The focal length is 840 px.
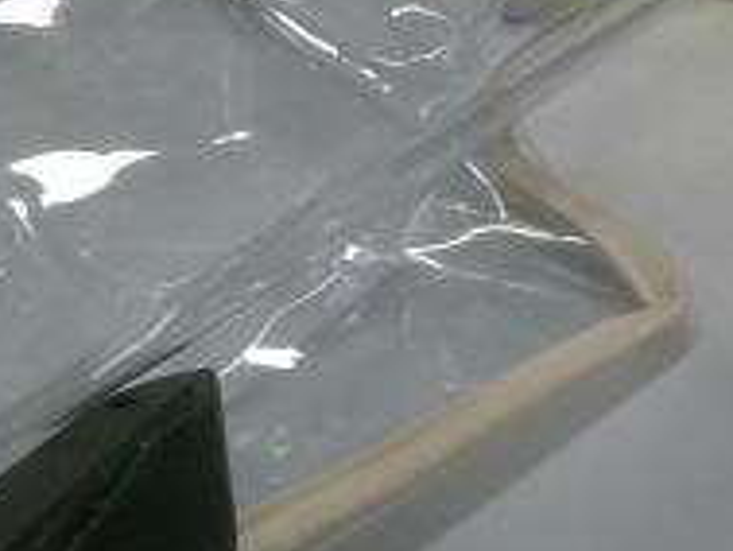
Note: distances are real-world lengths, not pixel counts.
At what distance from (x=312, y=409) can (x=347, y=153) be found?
0.09 meters

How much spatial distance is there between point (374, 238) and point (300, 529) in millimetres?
89

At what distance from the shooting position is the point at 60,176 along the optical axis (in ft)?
0.73

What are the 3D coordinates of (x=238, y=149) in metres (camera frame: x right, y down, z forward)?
(-0.032, -0.032, 0.233)

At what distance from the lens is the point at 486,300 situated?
18.5 centimetres

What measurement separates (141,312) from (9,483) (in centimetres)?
11.6

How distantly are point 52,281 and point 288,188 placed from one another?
0.06 m

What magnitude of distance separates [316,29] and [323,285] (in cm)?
12.3

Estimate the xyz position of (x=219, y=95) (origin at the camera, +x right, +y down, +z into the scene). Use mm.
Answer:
(-40, -50, 254)

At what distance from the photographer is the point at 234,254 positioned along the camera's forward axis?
20.2cm

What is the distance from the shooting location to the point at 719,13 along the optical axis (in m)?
0.30

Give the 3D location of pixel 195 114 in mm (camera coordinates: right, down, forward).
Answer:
(-45, -43, 246)

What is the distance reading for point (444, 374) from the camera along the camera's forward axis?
0.17 metres

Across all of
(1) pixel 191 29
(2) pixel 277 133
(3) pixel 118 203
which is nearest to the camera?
(3) pixel 118 203

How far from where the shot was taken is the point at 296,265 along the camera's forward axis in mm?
197

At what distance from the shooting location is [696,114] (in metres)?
0.25

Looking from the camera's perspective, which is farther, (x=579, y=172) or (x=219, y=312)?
(x=579, y=172)

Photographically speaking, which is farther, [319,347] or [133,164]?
[133,164]

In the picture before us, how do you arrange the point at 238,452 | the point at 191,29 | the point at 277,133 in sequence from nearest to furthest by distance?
the point at 238,452 < the point at 277,133 < the point at 191,29

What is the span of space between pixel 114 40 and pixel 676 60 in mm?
176

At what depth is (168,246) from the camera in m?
0.20

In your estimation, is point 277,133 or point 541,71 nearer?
point 277,133

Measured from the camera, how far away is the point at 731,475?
5.88 inches
